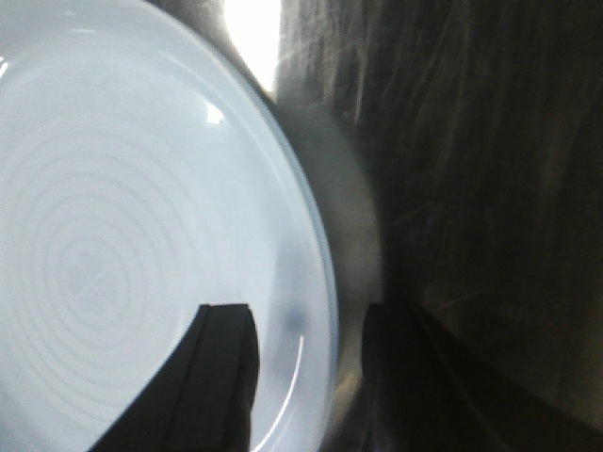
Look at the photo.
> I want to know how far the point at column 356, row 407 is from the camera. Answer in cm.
13.8 cm
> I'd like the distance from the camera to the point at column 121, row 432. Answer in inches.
2.6 in
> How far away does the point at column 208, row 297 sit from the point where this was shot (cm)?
15.1 cm
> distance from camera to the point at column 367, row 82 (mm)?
129 mm
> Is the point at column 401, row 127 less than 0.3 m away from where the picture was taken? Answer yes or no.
yes
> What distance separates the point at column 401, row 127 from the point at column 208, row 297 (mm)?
80 mm
